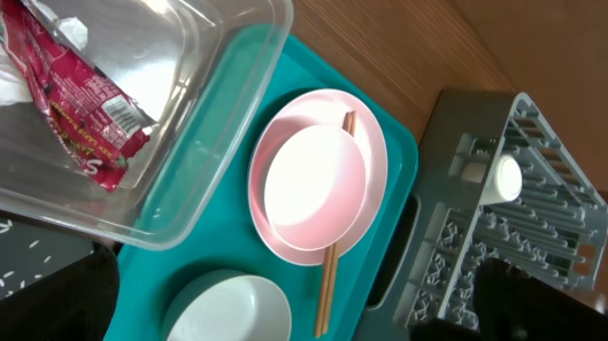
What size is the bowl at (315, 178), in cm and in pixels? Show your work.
Actual size ≈ 12.7 cm
Opposite edges: (314, 125), (314, 249)
Size in pixels = 249 - 125 = 124 px
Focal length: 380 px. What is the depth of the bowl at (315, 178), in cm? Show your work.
Depth = focal length · actual size / size in pixels = 380 · 12.7 / 124 = 38.9 cm
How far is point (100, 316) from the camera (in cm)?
8.7
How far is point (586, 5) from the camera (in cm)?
43.3
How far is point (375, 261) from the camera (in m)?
0.470
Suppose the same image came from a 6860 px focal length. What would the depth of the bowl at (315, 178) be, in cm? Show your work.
Depth = focal length · actual size / size in pixels = 6860 · 12.7 / 124 = 702.6 cm
